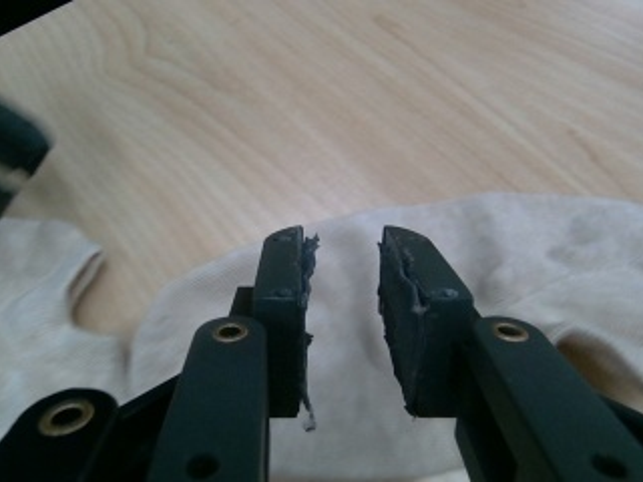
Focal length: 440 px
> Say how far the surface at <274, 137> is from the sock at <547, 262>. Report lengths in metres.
0.122 m.
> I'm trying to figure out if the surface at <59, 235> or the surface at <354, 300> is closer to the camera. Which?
The surface at <354, 300>.
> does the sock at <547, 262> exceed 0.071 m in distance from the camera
Yes.
